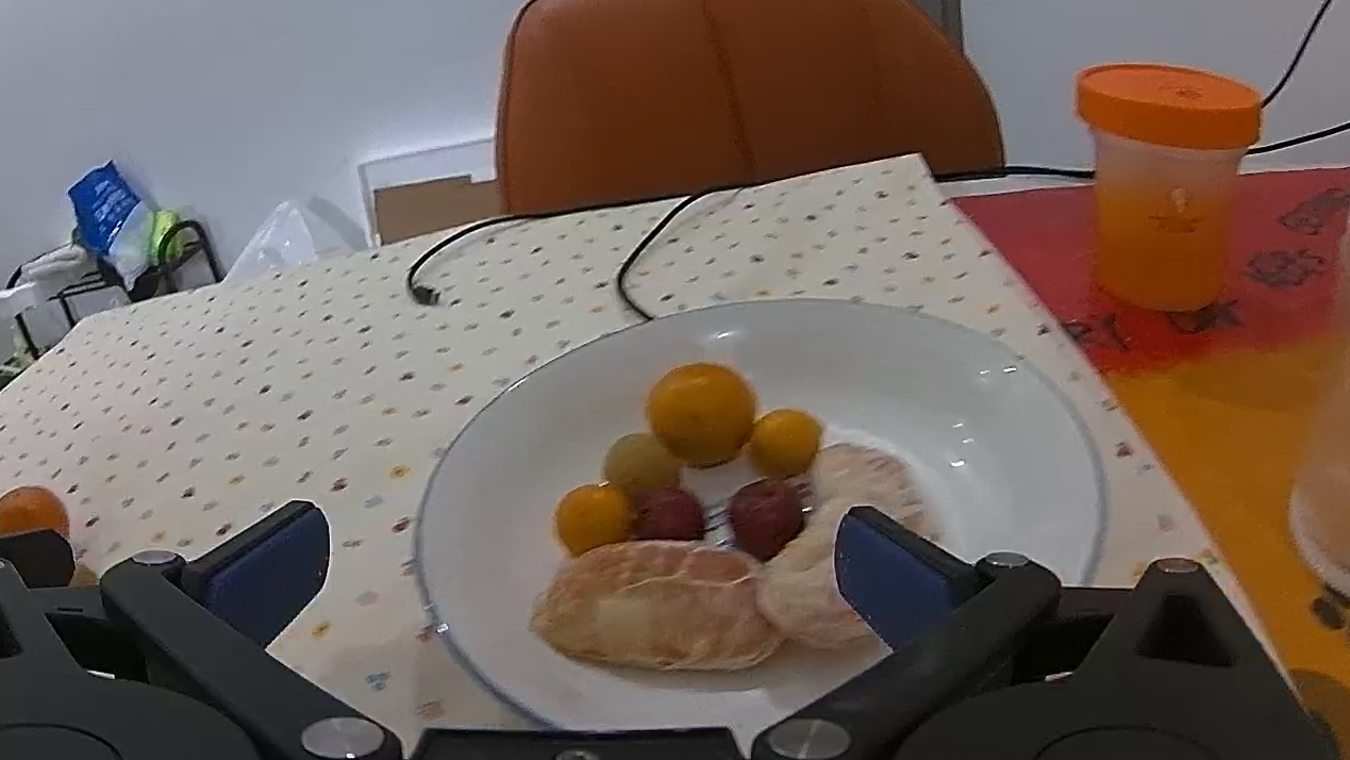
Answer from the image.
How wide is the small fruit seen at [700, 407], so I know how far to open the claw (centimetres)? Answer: About 3.7cm.
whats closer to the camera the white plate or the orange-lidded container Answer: The white plate.
